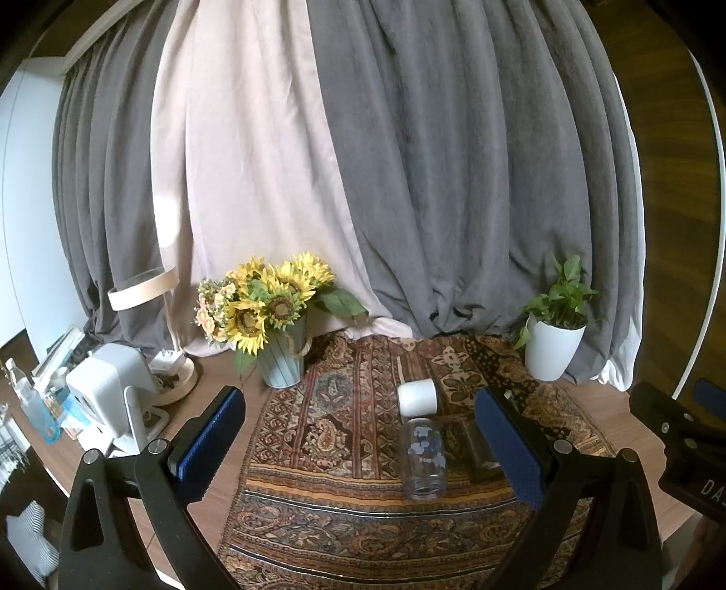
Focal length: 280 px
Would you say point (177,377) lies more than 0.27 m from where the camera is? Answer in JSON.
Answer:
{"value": true}
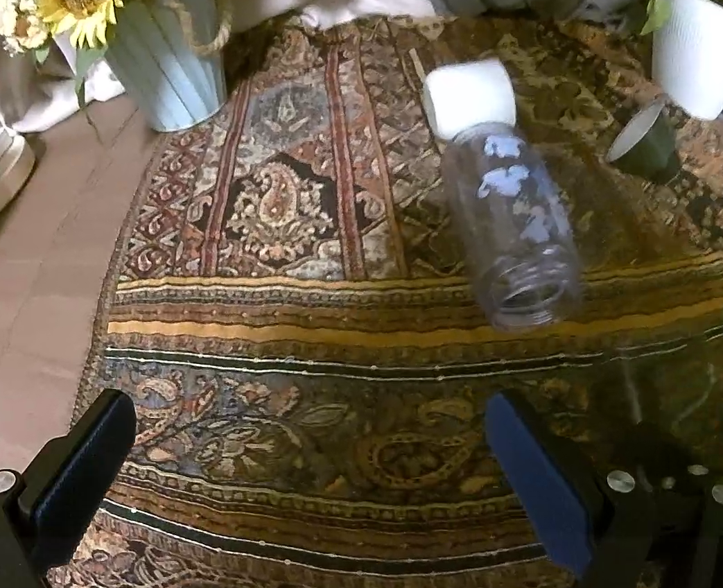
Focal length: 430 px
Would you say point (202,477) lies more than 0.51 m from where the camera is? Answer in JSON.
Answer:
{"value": false}
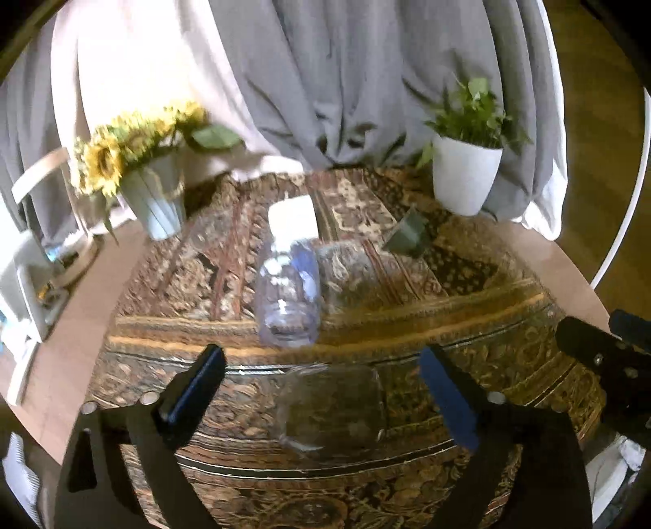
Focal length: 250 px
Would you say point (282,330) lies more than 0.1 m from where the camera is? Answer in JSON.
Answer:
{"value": true}
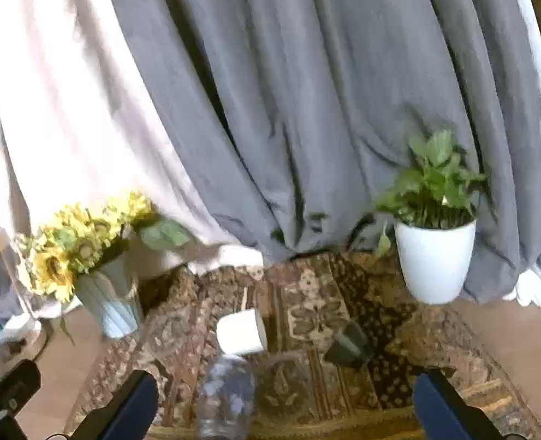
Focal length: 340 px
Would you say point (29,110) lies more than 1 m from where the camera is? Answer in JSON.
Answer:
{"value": false}
